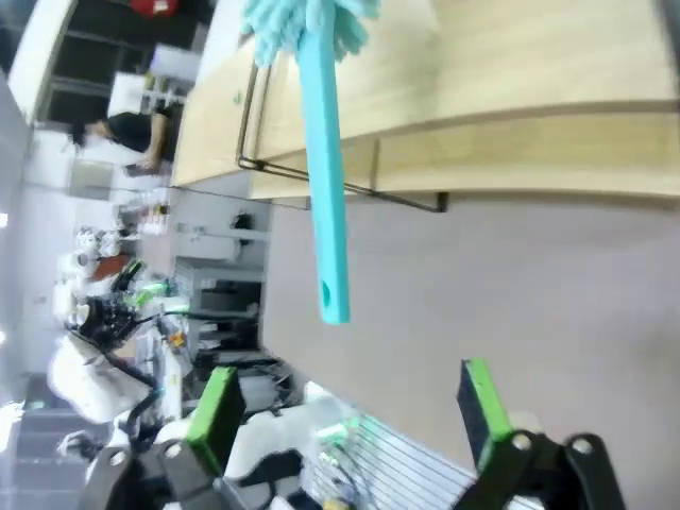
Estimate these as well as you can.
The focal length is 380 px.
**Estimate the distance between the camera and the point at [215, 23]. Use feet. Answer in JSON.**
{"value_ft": 6}

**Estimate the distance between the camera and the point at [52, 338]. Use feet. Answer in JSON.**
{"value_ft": 16}

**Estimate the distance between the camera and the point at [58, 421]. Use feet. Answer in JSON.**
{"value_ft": 13}

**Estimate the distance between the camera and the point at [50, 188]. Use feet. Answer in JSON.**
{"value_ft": 15}

